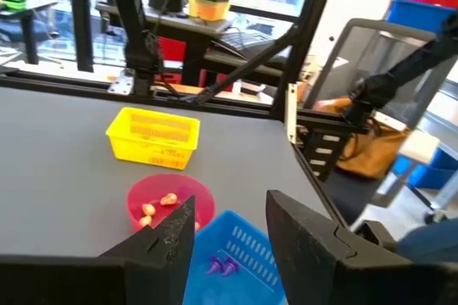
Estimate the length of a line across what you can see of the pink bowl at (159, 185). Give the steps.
Actual size ≈ 12.2 cm
Opposite edges: (126, 201), (213, 200)
Size in pixels = √((213 − 126)² + (201 − 200)²) = 87 px
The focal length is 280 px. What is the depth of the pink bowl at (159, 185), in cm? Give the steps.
Depth = focal length × actual size ÷ size in pixels = 280 × 12.2 ÷ 87 = 39.3 cm
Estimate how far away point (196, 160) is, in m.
0.547
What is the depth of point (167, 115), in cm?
56.0
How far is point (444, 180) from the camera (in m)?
1.883
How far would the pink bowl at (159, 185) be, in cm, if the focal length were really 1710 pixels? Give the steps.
Depth = focal length × actual size ÷ size in pixels = 1710 × 12.2 ÷ 87 = 239.8 cm
